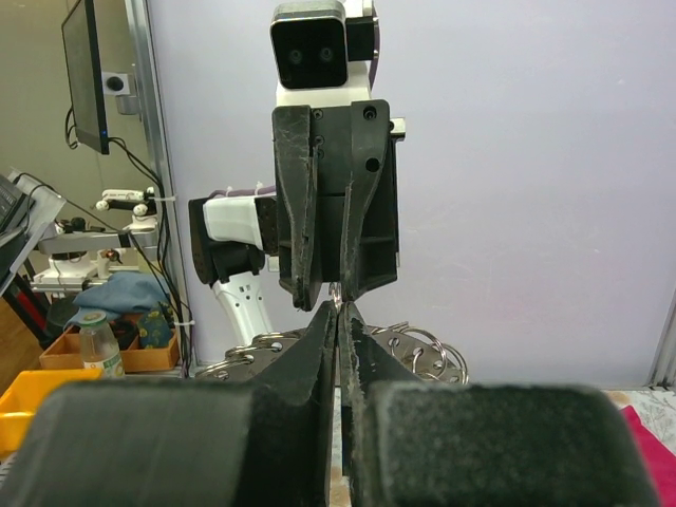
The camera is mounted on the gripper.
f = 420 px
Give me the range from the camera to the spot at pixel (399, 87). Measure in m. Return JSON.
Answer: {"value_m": 0.712}
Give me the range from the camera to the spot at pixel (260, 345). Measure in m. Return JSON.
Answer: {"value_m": 0.558}
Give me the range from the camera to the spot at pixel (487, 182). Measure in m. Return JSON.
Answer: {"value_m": 0.763}
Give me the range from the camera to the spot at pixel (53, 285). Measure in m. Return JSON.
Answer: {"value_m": 1.250}
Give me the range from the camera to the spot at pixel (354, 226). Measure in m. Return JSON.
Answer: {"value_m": 0.186}
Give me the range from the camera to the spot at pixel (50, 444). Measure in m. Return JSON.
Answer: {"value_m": 0.031}
